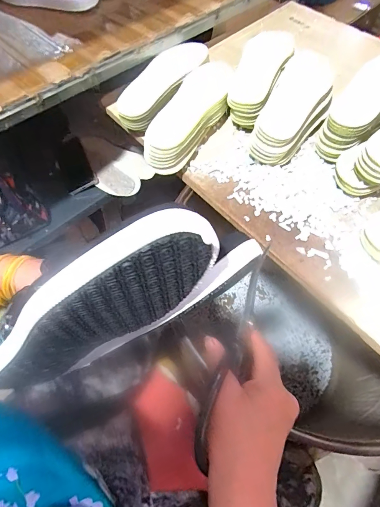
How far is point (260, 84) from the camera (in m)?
0.530
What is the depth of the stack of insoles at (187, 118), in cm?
53.1
